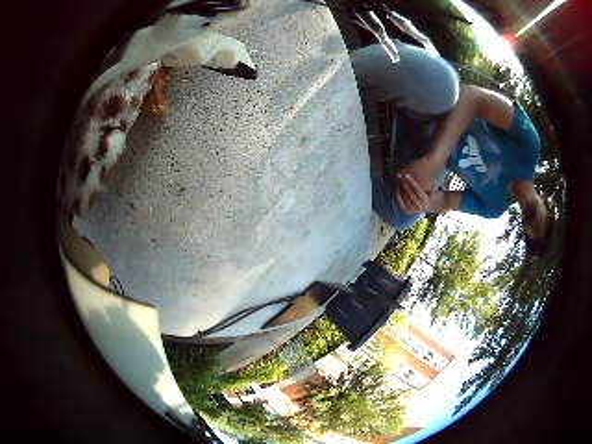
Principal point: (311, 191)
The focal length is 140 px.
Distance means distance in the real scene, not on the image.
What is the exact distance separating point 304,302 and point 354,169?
40.2cm

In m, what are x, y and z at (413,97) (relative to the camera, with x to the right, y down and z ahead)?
(0.184, -0.188, 0.165)

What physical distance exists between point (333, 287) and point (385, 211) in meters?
0.41

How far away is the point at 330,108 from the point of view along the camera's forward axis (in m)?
0.15

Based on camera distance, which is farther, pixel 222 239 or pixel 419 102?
pixel 419 102

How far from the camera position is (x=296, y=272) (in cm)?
28.0

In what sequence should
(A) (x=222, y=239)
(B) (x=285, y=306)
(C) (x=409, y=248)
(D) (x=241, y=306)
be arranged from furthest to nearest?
(C) (x=409, y=248) → (B) (x=285, y=306) → (D) (x=241, y=306) → (A) (x=222, y=239)

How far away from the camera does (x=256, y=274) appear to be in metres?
0.20

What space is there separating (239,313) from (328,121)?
0.37 meters

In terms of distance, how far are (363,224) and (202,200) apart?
1.385ft

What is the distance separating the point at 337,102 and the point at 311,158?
8.5cm

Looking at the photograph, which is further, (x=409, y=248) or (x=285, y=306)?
(x=409, y=248)

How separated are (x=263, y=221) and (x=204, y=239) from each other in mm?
72

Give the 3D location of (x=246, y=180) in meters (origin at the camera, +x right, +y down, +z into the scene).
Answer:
(-0.062, -0.024, 0.131)

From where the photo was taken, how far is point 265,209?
16.1 centimetres

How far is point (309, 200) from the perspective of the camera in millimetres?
205

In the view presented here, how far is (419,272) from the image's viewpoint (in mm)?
3877

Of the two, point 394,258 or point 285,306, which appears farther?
point 394,258

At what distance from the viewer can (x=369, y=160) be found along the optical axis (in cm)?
27.2

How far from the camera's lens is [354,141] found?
213 millimetres

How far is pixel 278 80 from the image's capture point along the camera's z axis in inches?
3.97

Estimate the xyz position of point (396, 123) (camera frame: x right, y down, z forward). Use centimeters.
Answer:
(32.7, -30.2, 41.5)

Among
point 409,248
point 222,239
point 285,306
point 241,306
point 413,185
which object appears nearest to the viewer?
point 222,239
